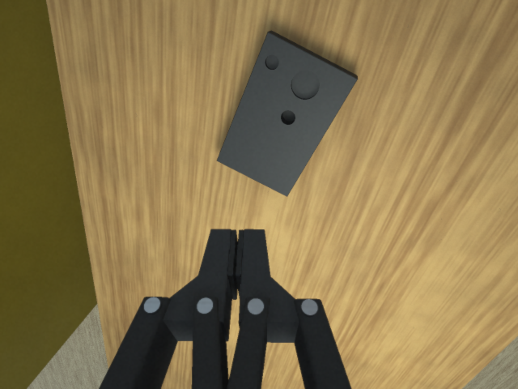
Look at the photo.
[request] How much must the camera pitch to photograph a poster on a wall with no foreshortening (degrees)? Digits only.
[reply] 56
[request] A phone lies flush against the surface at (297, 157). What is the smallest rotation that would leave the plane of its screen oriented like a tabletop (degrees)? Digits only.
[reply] 0
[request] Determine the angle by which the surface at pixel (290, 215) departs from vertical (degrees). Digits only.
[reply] 90
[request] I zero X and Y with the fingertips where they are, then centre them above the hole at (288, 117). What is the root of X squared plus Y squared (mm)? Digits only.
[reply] 8
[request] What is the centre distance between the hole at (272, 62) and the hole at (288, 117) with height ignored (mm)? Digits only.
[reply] 44
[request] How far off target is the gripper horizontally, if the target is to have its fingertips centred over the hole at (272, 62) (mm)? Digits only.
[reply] 44
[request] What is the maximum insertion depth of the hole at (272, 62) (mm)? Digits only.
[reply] 4
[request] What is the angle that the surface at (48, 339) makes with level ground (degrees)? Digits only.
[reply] 90
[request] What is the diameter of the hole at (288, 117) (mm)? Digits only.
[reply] 12
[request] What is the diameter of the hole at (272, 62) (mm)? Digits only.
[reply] 11
